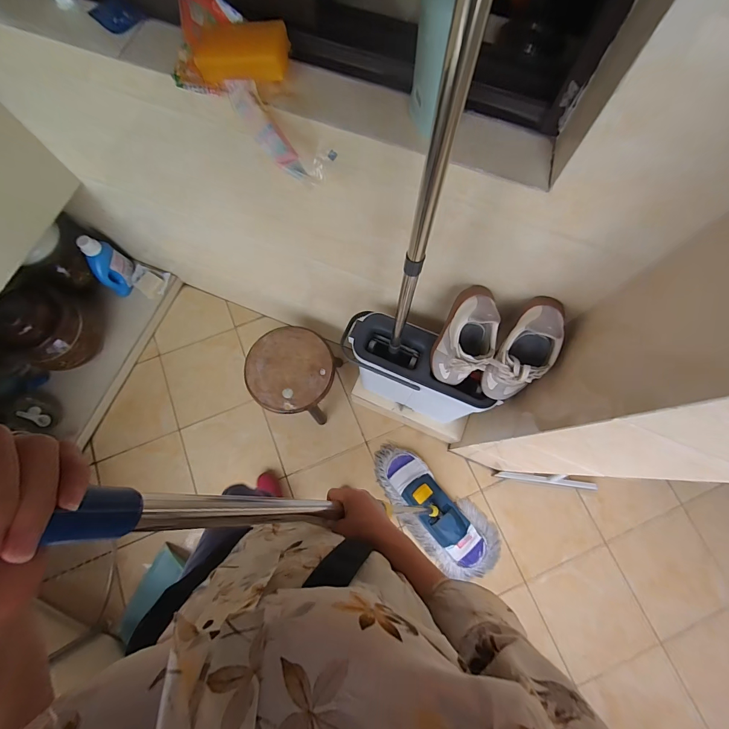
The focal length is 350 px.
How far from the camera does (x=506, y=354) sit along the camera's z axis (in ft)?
2.00

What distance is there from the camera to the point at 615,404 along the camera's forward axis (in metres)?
0.58

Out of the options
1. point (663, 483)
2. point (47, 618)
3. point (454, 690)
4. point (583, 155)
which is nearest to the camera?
point (454, 690)

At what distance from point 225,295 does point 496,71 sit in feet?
4.02

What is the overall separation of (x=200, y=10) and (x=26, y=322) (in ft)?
3.54

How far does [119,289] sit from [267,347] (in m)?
0.75

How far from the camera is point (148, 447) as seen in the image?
4.276 feet

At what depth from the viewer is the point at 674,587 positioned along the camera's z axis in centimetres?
118.9

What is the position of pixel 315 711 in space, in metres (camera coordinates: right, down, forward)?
(-0.023, 0.163, 0.166)

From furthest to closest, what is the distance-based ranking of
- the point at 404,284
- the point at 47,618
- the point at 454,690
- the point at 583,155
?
the point at 47,618
the point at 404,284
the point at 583,155
the point at 454,690

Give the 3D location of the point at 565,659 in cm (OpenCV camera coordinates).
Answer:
(62.7, 92.2, 110.8)

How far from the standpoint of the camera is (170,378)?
53.00 inches

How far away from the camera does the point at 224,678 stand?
18.2 cm

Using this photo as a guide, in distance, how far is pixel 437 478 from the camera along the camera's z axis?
1271 mm

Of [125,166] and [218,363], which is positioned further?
[218,363]

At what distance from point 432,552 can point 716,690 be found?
0.95 metres

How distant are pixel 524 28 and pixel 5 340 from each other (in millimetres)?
1506

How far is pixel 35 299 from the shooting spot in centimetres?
106.5

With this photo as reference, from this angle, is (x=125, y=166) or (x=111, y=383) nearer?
(x=125, y=166)

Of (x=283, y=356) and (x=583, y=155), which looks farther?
(x=283, y=356)

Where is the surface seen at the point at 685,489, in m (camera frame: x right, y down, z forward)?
(1.122, 0.436, 1.240)

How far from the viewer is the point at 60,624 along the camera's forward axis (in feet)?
3.74

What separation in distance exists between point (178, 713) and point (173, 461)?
1.28 metres
